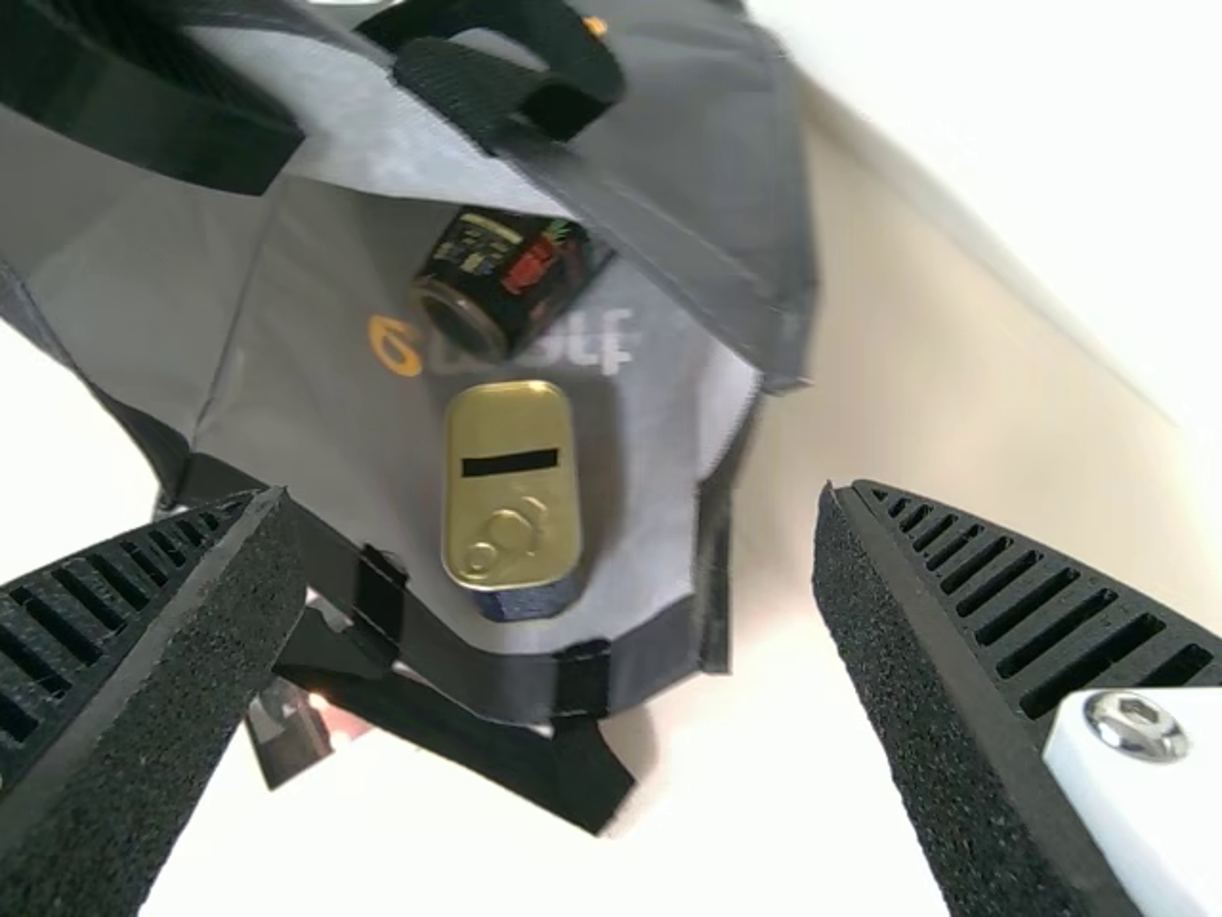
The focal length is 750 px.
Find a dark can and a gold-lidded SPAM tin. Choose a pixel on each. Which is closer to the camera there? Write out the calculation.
Dark can: at (503, 272), depth ≈ 35.7 cm
Gold-lidded SPAM tin: at (510, 530), depth ≈ 31.0 cm
Depths: 31.0 < 35.7
Answer: gold-lidded SPAM tin
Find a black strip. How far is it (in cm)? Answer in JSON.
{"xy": [537, 459], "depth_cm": 32.7}
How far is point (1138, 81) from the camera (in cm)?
27.5
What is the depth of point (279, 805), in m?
0.324
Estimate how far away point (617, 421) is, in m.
0.383
